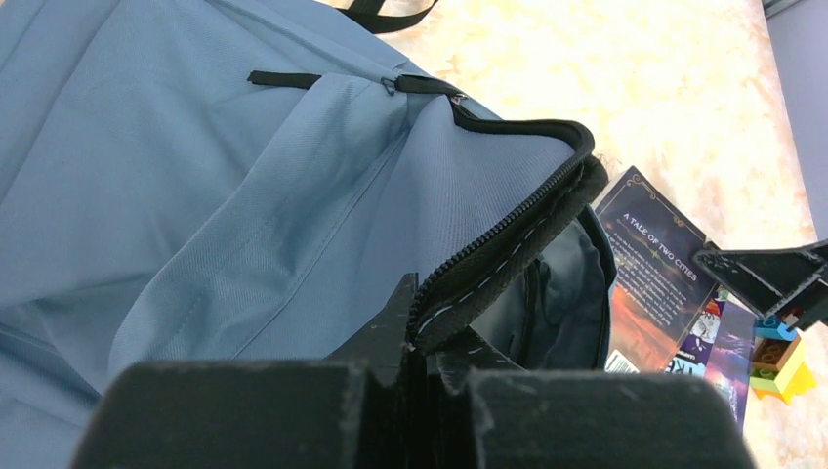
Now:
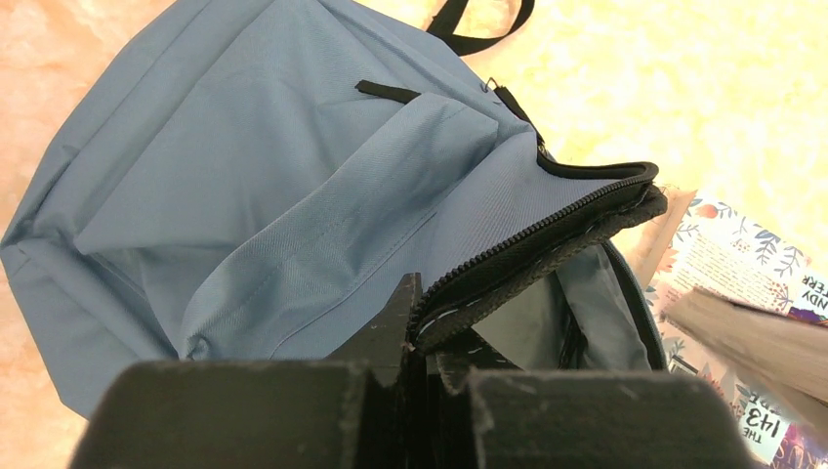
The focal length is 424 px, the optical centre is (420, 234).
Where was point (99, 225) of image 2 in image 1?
out of view
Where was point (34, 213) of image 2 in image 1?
out of view
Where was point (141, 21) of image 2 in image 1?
out of view
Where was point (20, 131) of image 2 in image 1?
out of view
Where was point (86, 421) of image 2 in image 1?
on the gripper
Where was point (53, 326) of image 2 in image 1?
out of view
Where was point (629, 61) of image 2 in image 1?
[537, 60]
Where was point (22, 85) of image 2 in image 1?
out of view
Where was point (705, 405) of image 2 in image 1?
on the gripper
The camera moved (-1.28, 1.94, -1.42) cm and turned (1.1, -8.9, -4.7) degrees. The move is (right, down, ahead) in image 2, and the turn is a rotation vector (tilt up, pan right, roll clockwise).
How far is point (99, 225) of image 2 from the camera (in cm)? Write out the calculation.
Match in image 1: out of view, so can't triangulate
Estimated depth ~ 30.0 cm
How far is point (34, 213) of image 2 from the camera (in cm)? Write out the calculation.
Match in image 1: out of view, so can't triangulate
Estimated depth ~ 30.2 cm
